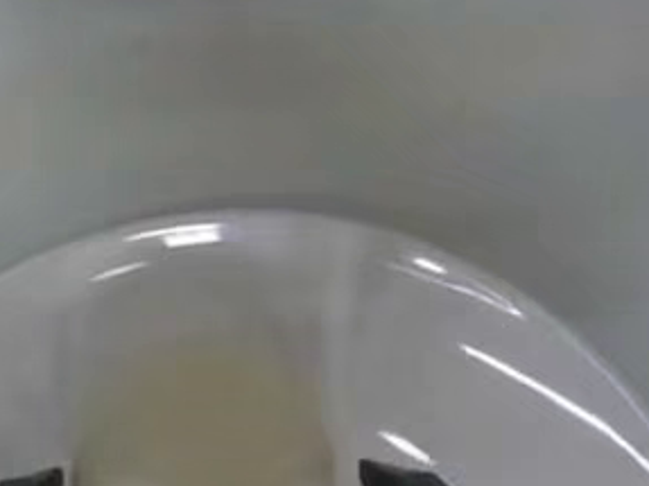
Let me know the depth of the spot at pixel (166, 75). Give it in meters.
0.256

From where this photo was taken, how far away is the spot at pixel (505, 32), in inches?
11.4

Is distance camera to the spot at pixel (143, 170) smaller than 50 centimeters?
yes

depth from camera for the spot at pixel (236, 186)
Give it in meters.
0.255

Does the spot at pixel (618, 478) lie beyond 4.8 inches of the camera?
yes

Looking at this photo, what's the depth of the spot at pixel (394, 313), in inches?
9.4

